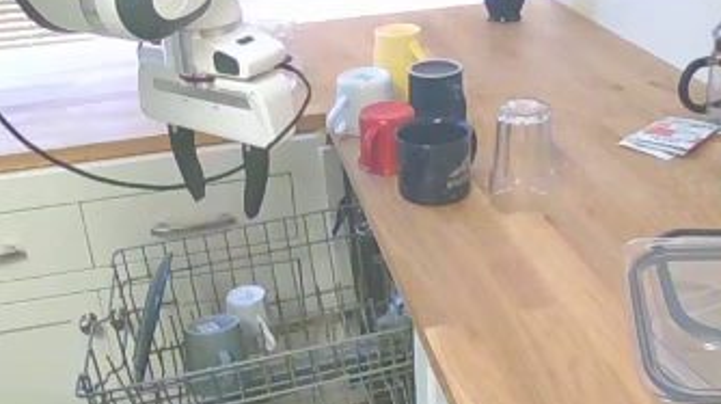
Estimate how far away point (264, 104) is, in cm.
85.2
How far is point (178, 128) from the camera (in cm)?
95.6
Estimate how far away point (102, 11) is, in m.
0.759
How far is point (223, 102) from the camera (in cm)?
88.8
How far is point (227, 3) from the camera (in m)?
0.861
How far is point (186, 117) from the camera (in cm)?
93.0
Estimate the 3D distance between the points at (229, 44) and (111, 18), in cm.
13.3
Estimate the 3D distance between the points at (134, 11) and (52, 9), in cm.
9.9
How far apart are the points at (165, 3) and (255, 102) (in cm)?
13.9
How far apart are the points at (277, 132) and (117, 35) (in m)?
0.186
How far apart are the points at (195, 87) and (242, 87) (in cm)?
8.2
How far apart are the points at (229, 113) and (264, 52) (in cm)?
7.9
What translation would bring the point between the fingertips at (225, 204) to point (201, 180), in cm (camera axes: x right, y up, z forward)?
-3.1, 2.7, 1.8
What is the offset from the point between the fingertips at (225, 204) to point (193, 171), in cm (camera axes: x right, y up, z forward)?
-3.8, 3.7, 0.3
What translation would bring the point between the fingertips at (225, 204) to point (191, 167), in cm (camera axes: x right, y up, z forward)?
-4.0, 4.2, -0.1
